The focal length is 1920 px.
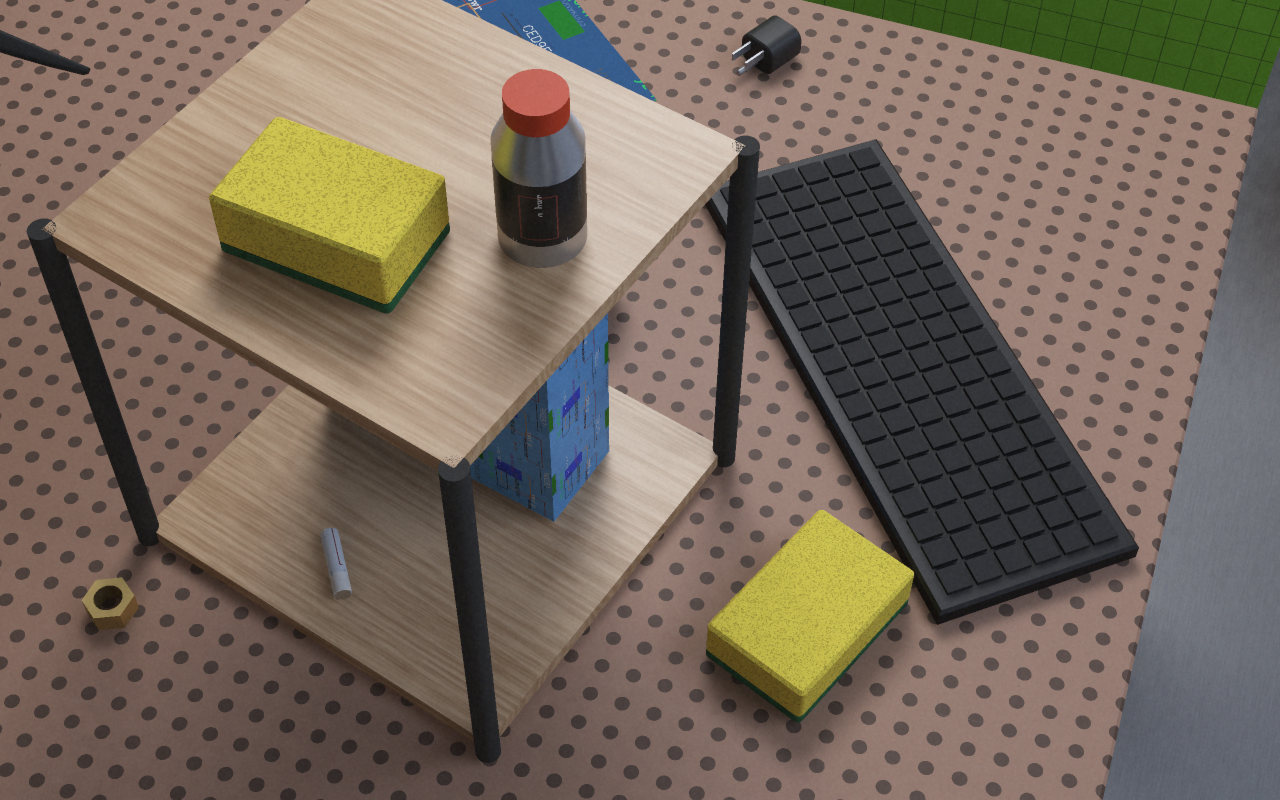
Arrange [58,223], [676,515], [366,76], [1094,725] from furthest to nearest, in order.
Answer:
[676,515], [1094,725], [366,76], [58,223]

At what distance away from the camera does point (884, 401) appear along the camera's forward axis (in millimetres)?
1182

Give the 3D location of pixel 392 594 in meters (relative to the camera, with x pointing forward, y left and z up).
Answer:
(1.103, 0.142, -0.111)

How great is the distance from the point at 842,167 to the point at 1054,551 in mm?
325

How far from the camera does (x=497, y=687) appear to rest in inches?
42.00

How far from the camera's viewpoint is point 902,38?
1.41 m

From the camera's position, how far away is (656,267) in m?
1.27

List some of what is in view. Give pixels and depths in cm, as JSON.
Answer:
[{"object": "bottle", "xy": [539, 171], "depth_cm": 86.1}, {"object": "sponge", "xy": [808, 615], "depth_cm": 107.0}]

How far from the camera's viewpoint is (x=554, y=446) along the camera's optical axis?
3.539ft

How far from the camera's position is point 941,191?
131.3cm

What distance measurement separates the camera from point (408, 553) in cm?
112.0

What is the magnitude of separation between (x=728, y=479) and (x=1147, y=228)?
354 millimetres

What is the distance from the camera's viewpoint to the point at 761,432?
3.897 feet

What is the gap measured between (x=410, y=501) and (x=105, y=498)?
18.5cm

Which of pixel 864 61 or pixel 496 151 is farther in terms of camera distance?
pixel 864 61

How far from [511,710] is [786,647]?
15.5 cm

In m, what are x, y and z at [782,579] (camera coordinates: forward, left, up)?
(1.084, -0.080, -0.101)

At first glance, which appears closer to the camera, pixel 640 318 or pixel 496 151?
pixel 496 151
